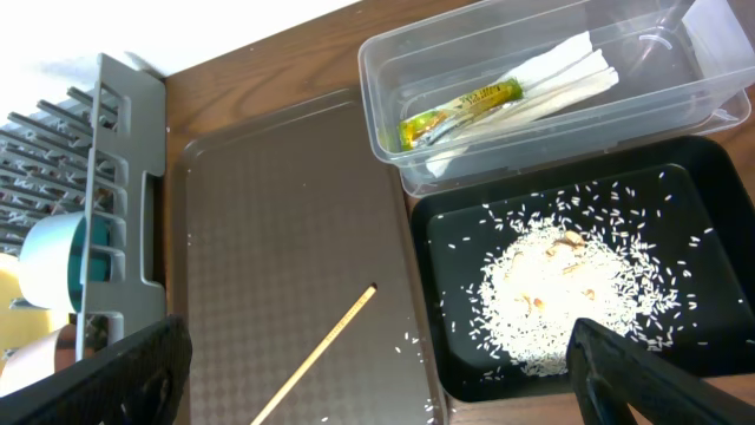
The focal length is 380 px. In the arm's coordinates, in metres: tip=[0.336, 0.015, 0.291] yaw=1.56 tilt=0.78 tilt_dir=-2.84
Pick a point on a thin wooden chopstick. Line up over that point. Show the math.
Thin wooden chopstick: pixel (368, 294)
Spot straight below the gripper: (465, 335)
Gap right in the image ~ -0.096 m
Gap up in the image ~ 0.041 m
Image right, in the arm's axes = (cos(yaw), sin(yaw)) = (cos(1.56), sin(1.56)) = (0.011, 1.000)
Image up, in the arm's axes = (-sin(yaw), cos(yaw)) = (-1.000, 0.011)
Move = gap right * image right + gap up * image up = -0.096 * (0.011, 1.000) + 0.041 * (-1.000, 0.011) = (-0.042, -0.096) m
Goal = tip + move = (0.336, 0.015) + (-0.042, -0.096) = (0.294, -0.081) m
Distance to move = sqrt((-0.042)**2 + (-0.096)**2) = 0.105 m
Already lined up (within 0.02 m)? 0.105 >= 0.02, so no
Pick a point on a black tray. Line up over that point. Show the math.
Black tray: pixel (709, 204)
Spot straight below the gripper: (465, 335)
Gap right in the image ~ 0.220 m
Gap up in the image ~ 0.111 m
Image right, in the arm's axes = (cos(yaw), sin(yaw)) = (cos(1.56), sin(1.56)) = (0.011, 1.000)
Image up, in the arm's axes = (-sin(yaw), cos(yaw)) = (-1.000, 0.011)
Move = gap right * image right + gap up * image up = 0.220 * (0.011, 1.000) + 0.111 * (-1.000, 0.011) = (-0.109, 0.221) m
Goal = tip + move = (0.336, 0.015) + (-0.109, 0.221) = (0.227, 0.236) m
Distance to move = sqrt((-0.109)**2 + 0.221**2) = 0.246 m
Already lined up (within 0.02 m)? 0.246 >= 0.02, so no
